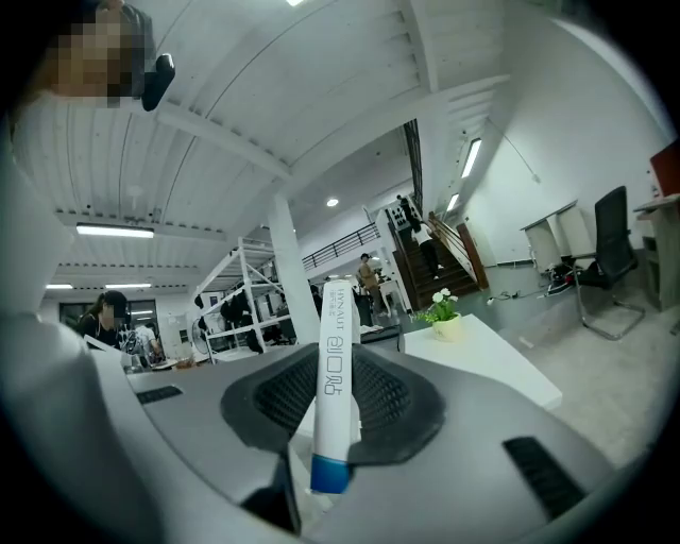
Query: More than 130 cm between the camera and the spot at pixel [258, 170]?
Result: yes
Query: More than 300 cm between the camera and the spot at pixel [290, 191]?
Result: no
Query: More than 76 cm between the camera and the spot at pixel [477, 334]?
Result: no
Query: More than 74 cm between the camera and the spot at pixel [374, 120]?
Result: yes
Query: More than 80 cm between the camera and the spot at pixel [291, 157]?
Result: yes
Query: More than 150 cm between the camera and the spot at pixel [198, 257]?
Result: yes
